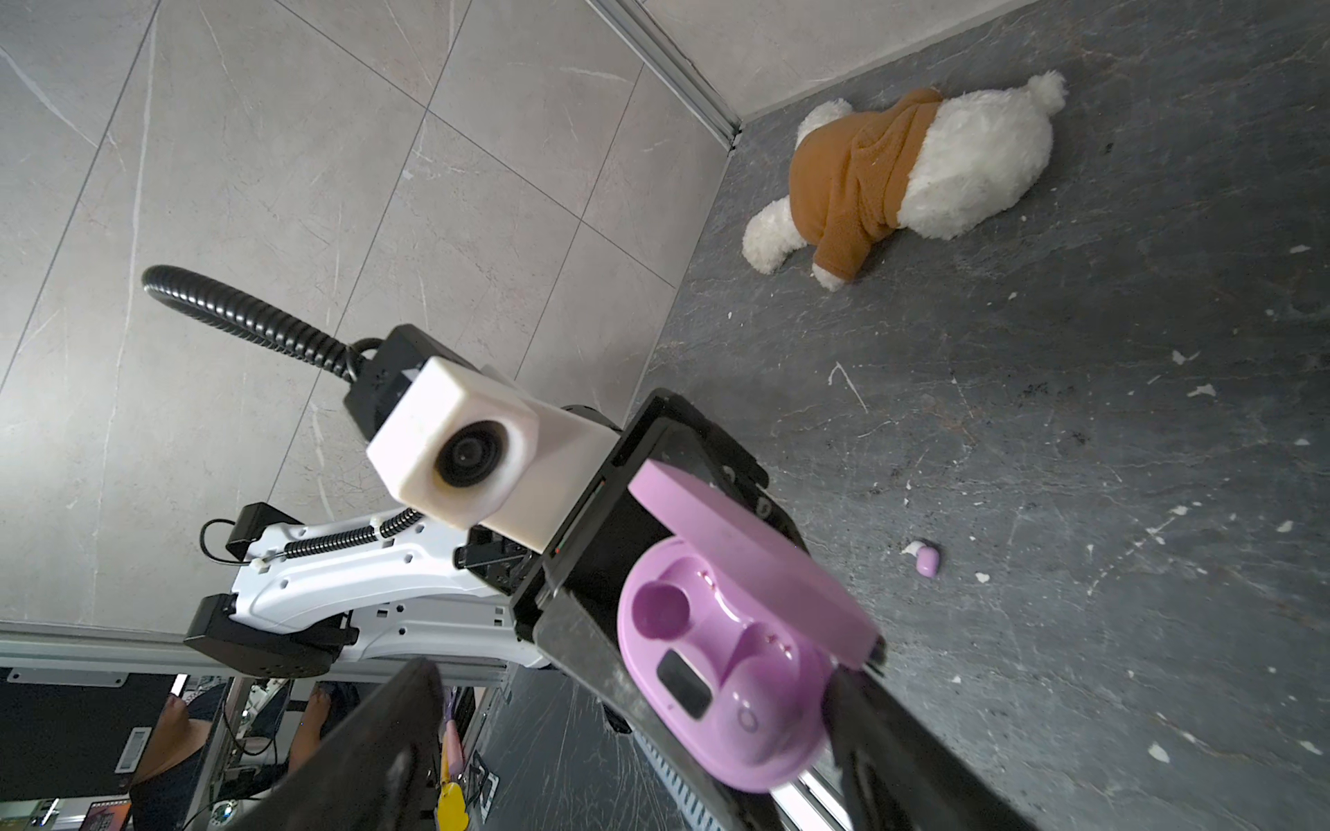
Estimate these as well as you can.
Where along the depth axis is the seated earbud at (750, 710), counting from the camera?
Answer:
99 mm
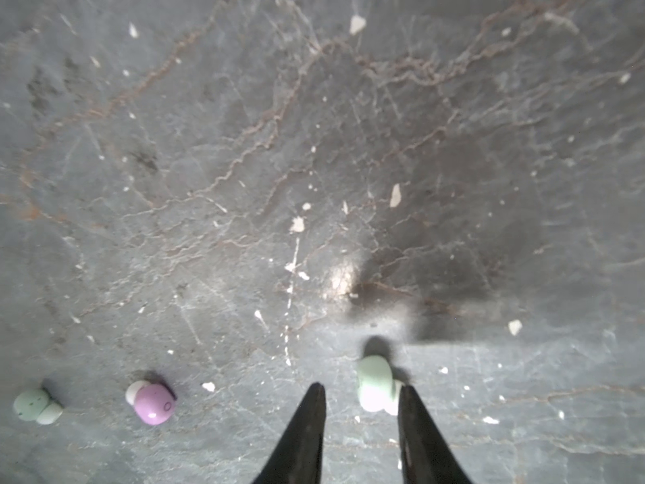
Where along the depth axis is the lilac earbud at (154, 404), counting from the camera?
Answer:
149 mm
